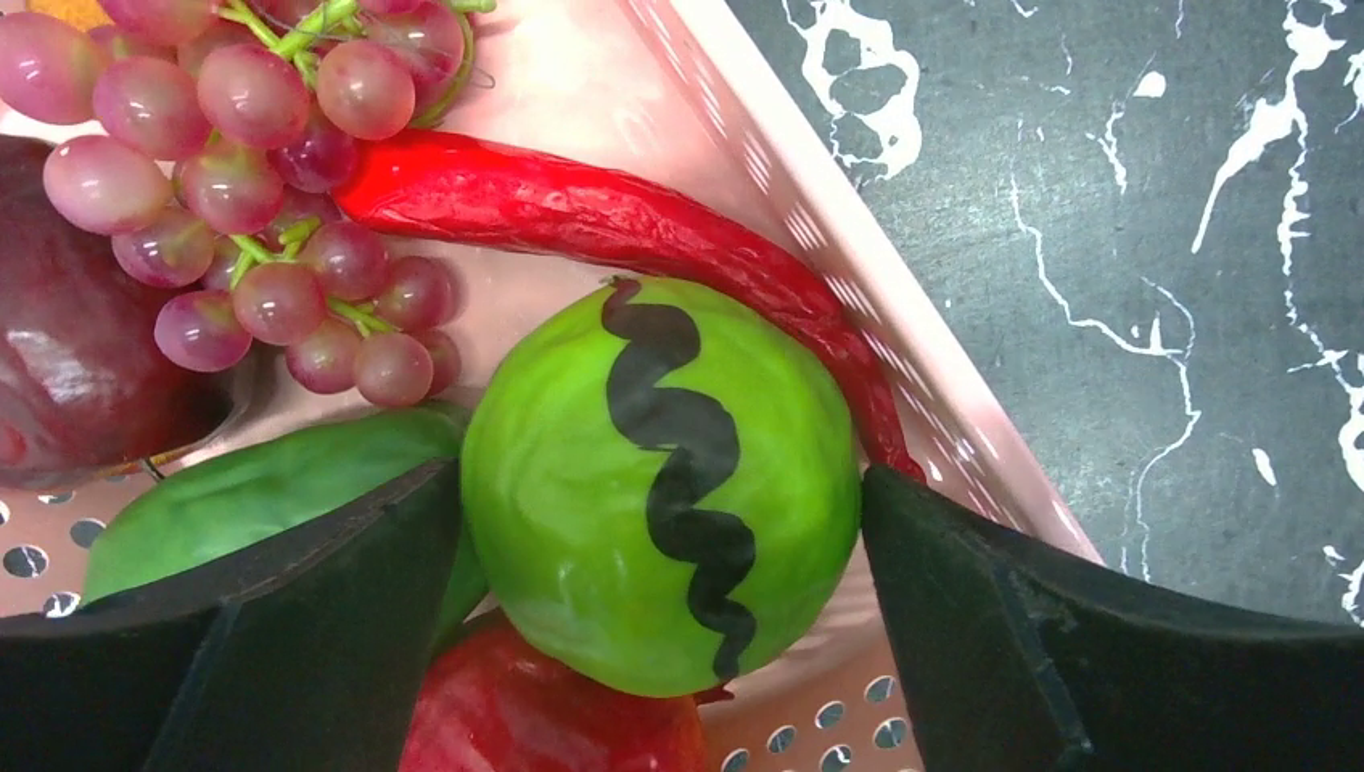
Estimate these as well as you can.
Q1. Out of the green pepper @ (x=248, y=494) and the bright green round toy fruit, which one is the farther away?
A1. green pepper

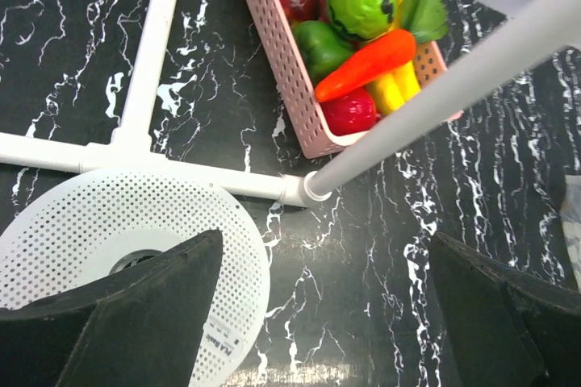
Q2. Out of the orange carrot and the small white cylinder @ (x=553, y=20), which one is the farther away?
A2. orange carrot

